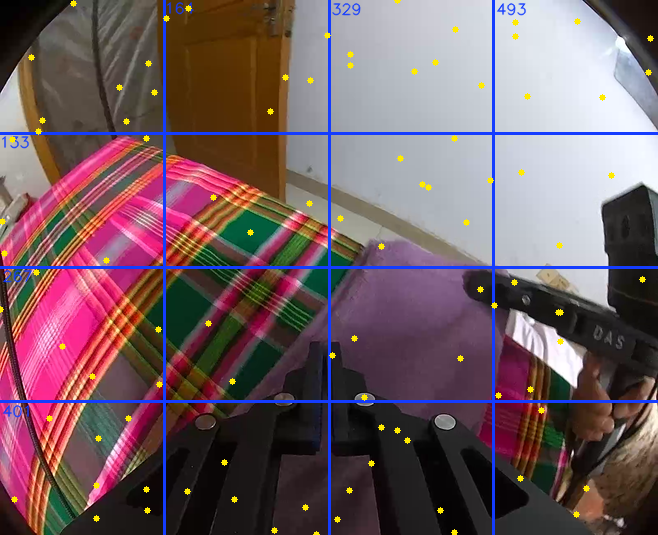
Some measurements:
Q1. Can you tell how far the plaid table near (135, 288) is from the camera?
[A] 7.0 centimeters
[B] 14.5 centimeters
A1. B

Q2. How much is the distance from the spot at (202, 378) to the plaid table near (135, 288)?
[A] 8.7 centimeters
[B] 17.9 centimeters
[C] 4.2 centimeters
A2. A

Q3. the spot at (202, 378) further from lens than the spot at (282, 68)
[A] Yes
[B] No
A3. B

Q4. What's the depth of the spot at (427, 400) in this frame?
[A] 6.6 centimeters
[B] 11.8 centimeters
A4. B

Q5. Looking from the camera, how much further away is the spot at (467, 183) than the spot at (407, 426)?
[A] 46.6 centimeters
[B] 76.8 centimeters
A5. B

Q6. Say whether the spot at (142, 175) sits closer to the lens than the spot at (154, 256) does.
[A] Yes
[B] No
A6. B

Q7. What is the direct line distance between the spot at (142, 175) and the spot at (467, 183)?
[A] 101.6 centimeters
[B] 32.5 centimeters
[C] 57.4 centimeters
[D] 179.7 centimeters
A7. A

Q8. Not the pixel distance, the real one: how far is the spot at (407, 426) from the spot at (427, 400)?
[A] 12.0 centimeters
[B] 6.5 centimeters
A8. B

